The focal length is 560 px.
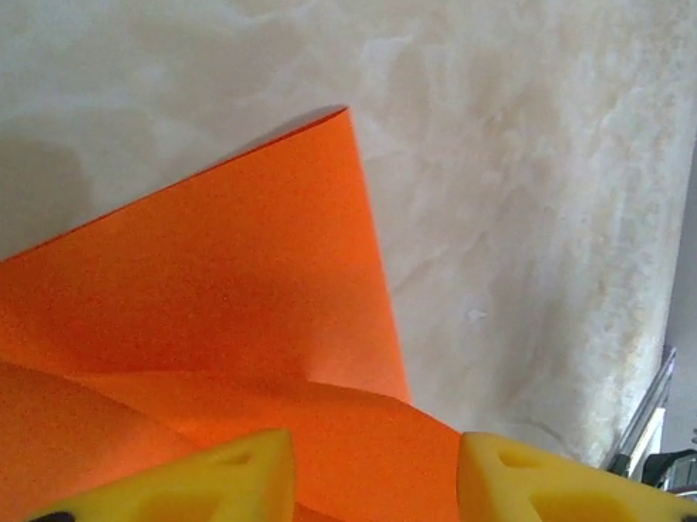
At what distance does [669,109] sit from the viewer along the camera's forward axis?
0.400 meters

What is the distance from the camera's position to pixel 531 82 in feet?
0.675

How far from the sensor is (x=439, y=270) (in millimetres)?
177

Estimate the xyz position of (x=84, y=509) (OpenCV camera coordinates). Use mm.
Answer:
(-31, 29, 67)

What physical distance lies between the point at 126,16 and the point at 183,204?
0.103 ft

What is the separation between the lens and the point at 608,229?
326 mm

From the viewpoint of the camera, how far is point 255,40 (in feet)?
0.348

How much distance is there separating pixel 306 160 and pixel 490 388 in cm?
14.5

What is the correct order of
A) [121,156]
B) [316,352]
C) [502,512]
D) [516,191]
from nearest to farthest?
[502,512] → [121,156] → [316,352] → [516,191]

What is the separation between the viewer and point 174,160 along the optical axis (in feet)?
0.321

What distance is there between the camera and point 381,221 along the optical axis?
14.8 cm

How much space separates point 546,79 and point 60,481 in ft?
0.673

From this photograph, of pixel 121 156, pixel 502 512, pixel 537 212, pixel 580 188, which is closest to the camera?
pixel 502 512

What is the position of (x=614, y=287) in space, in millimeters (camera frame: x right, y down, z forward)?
(176, 18, 360)

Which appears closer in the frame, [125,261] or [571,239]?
[125,261]

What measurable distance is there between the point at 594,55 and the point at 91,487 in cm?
26.2

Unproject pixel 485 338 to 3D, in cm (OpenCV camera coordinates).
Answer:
(5.3, 3.0, 21.3)

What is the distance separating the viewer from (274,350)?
125 millimetres

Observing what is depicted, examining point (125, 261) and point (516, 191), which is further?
point (516, 191)

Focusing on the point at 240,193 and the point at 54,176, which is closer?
the point at 54,176

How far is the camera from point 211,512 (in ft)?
0.237

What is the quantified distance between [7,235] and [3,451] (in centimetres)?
3.3

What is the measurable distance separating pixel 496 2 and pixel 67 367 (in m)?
0.160
